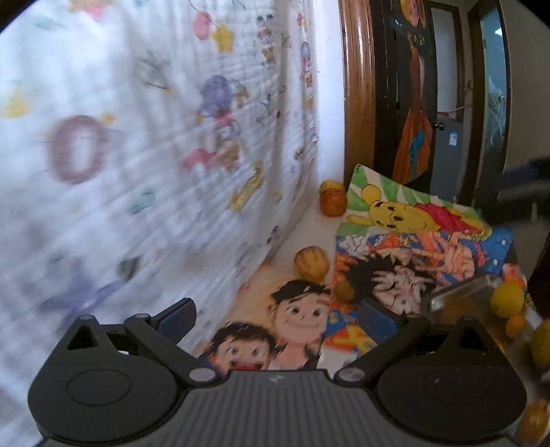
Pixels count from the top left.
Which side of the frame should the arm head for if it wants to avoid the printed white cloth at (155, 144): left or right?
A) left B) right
B) right
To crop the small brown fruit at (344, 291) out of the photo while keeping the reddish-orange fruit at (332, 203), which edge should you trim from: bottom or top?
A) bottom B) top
A) bottom
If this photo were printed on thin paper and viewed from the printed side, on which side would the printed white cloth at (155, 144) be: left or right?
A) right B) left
B) left
